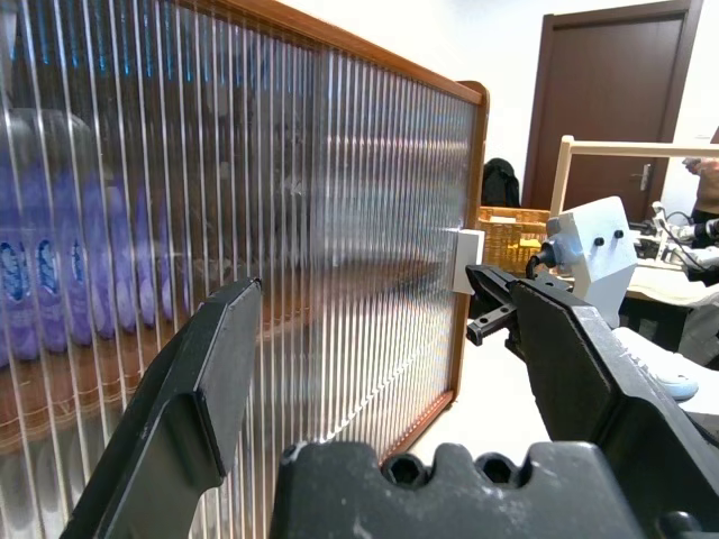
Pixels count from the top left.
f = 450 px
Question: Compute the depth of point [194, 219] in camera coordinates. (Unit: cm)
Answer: around 20.4 cm

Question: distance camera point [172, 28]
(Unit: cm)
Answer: around 18.1 cm

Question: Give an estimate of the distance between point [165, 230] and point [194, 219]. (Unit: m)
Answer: around 0.016 m

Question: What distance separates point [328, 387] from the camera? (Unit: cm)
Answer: around 31.6 cm

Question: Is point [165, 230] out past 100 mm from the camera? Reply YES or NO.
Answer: YES

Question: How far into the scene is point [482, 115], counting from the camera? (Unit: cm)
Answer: around 43.3 cm

